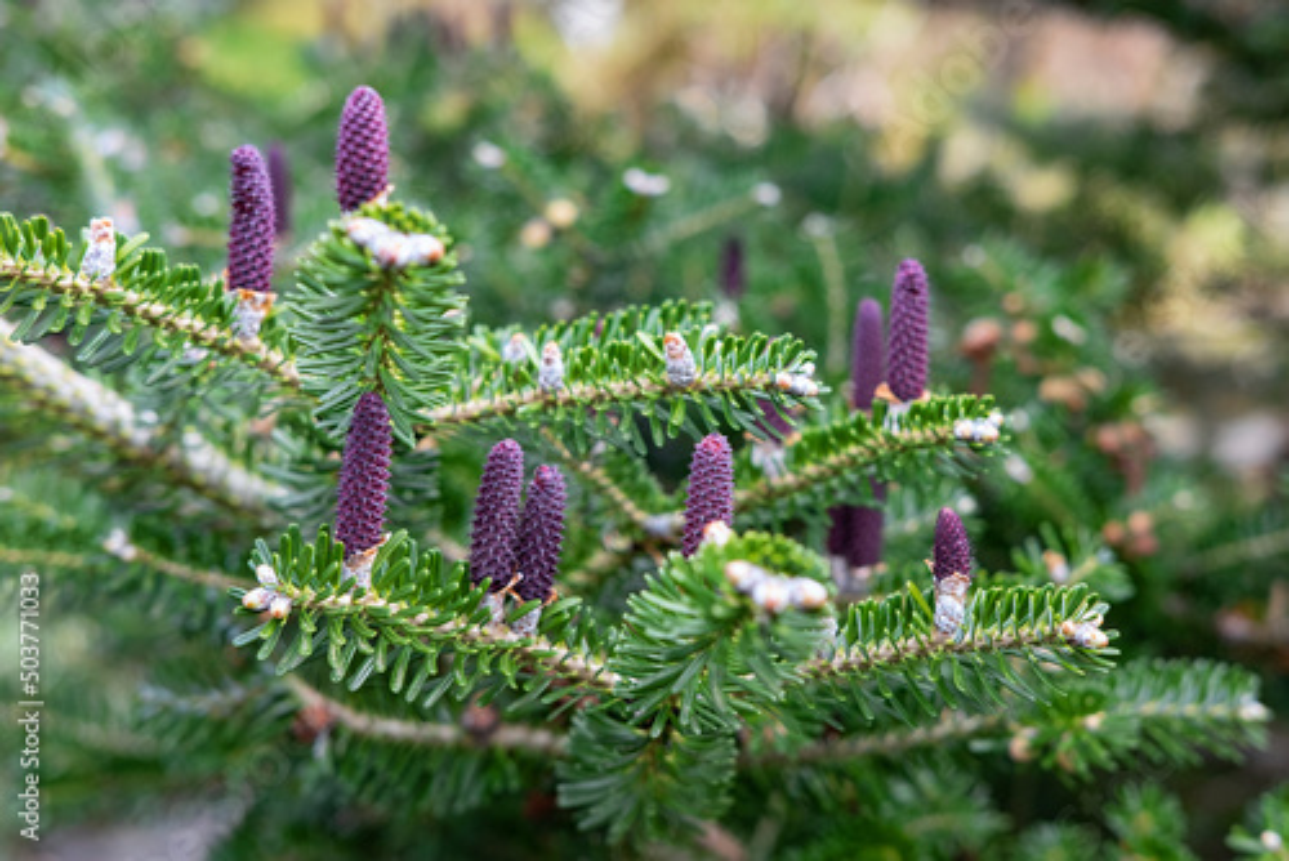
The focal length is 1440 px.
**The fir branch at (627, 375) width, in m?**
About 0.042 m

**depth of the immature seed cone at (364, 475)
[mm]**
About 409 mm

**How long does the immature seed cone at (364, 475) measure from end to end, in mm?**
About 46 mm

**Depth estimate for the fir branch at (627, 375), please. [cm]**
About 44.0 cm

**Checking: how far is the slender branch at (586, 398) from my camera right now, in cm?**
About 44.6 cm

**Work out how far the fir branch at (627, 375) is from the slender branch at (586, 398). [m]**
About 0.016 m

